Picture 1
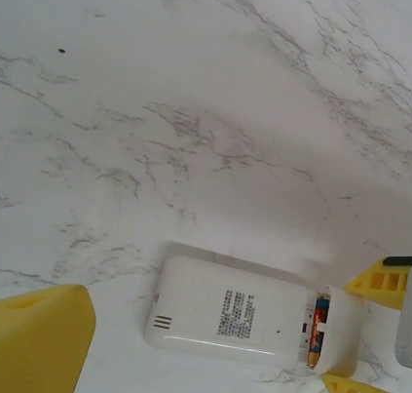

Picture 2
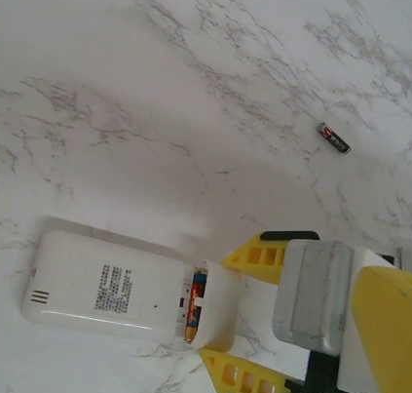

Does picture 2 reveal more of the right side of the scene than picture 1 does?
yes

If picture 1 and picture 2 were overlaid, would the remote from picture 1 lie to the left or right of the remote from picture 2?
right

